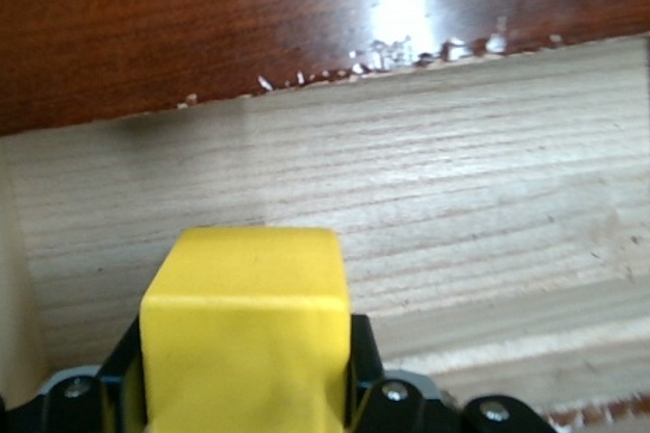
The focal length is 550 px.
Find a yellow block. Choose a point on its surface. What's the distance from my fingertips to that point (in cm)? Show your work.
Where the fingertips would meet: at (256, 343), depth ≈ 16.4 cm
Yellow block: at (246, 308), depth ≈ 13.4 cm
Ahead = object depth - fingertip depth = 13.4 - 16.4 = -3.0 cm
Right of the fingertips ≈ 0.0 cm
Down from the fingertips ≈ -2.0 cm
Straight-line distance = sqrt(ahead^2 + right^2 + down^2) = sqrt((-3.0)^2 + 0.0^2 + (-2.0)^2) = 3.6 cm
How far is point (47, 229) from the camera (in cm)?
24.2
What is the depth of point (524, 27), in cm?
15.8
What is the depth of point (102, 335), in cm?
24.8
